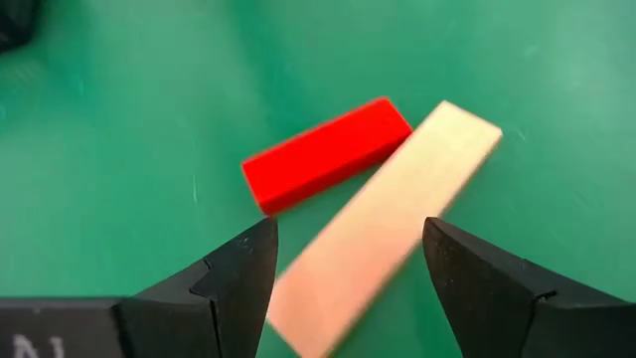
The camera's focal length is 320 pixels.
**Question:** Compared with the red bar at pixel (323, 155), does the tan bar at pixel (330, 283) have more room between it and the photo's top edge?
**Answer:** yes

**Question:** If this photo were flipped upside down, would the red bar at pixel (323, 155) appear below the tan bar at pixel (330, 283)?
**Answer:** yes

